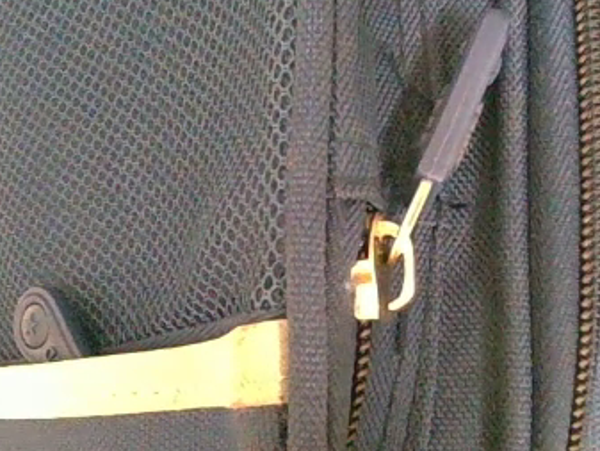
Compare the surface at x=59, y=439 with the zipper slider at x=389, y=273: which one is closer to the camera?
the zipper slider at x=389, y=273
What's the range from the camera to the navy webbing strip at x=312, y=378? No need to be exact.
0.09 m
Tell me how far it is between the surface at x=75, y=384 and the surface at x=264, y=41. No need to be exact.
0.06 m
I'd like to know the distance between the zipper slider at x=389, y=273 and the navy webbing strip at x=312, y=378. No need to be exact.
0.02 m
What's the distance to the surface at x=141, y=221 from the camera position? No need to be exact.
0.11 m
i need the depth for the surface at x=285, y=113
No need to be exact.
0.09 m
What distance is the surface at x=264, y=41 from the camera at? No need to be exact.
0.10 m
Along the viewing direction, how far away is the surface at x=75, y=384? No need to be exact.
0.12 m
